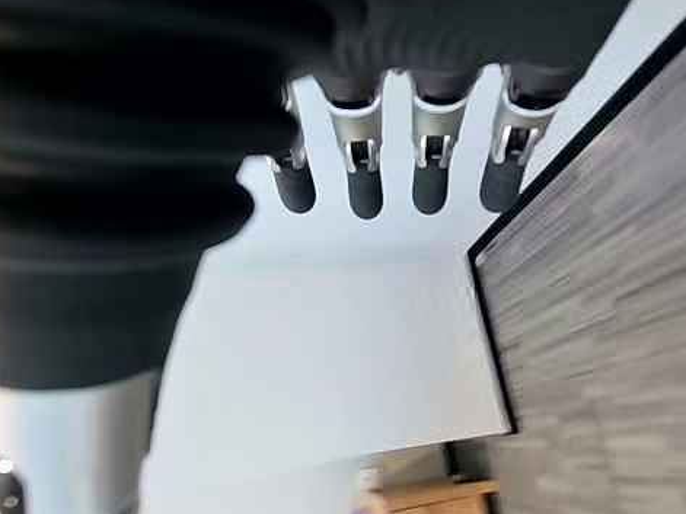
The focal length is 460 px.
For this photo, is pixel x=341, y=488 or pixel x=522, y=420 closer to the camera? pixel x=522, y=420
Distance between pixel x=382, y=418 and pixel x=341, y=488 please 1.7 feet
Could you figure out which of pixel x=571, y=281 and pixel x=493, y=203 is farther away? pixel x=571, y=281
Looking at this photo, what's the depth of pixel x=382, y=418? 4.1 feet
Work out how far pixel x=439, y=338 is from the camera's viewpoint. 4.5 feet
